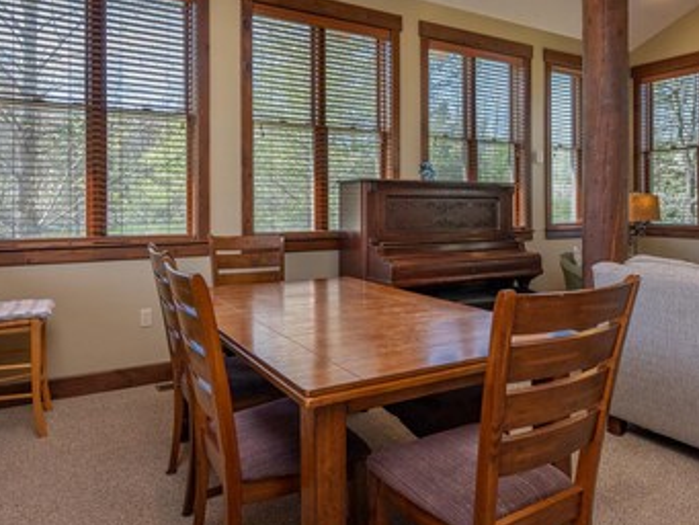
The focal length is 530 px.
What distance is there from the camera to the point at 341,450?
1.33 meters

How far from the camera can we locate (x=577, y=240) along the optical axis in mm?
5744

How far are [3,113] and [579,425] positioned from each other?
10.8 feet

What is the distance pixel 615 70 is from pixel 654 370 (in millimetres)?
1642

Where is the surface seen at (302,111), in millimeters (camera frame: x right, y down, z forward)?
(-360, -1172, 3946)

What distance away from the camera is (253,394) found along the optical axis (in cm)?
207

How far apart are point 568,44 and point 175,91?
419 centimetres

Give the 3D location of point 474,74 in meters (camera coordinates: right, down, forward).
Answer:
(1.19, -1.80, 4.84)

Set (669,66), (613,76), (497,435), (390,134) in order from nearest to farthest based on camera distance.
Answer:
1. (497,435)
2. (613,76)
3. (390,134)
4. (669,66)

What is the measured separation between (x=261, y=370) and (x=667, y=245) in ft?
18.5

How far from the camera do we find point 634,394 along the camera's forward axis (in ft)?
8.47

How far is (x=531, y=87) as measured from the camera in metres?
5.24

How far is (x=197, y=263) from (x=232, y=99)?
1162 mm

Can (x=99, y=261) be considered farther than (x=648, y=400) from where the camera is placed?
Yes

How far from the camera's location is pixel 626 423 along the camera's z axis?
2.72 meters

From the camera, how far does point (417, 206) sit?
13.3 feet

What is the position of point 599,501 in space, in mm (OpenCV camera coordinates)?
(960, 898, 2148)

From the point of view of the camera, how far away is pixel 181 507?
2152 mm

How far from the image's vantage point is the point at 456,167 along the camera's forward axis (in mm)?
4843

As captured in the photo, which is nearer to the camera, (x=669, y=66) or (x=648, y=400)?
(x=648, y=400)

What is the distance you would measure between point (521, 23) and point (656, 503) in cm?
437

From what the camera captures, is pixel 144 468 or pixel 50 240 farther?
pixel 50 240

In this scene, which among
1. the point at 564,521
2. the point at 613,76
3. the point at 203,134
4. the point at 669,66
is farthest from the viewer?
the point at 669,66
